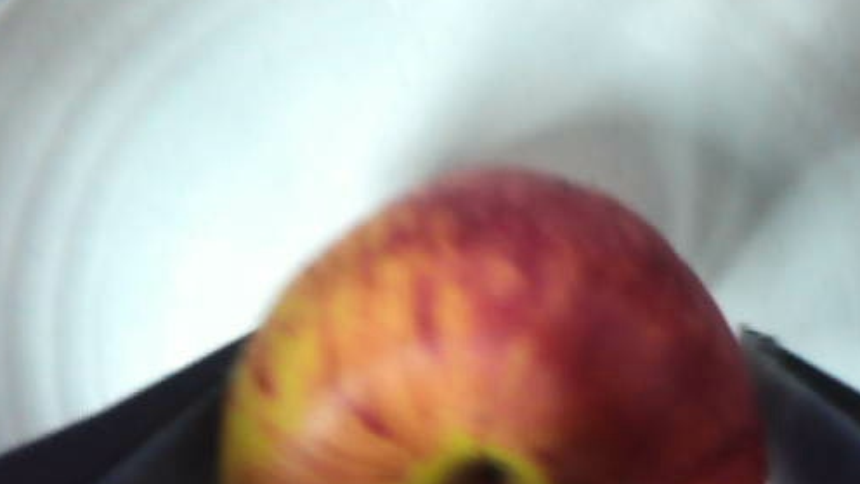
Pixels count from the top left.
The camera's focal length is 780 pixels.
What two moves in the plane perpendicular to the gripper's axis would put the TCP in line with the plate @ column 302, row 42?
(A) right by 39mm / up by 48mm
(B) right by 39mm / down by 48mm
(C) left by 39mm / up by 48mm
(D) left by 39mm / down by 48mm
(C)
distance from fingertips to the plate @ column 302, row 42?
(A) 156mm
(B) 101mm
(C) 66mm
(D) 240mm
(C)
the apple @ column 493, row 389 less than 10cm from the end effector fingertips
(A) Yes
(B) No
(A)
